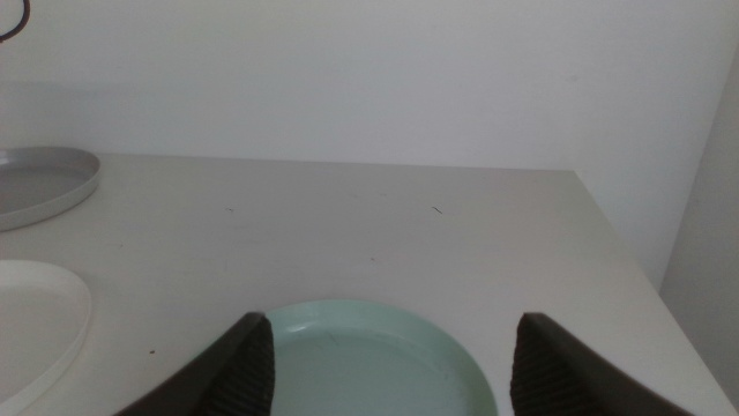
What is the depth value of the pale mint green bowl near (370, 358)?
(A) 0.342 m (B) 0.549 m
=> (A) 0.342 m
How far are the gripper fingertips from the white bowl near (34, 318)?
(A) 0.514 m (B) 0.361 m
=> (B) 0.361 m
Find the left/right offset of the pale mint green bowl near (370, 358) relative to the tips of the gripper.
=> Left by 0.005 m.
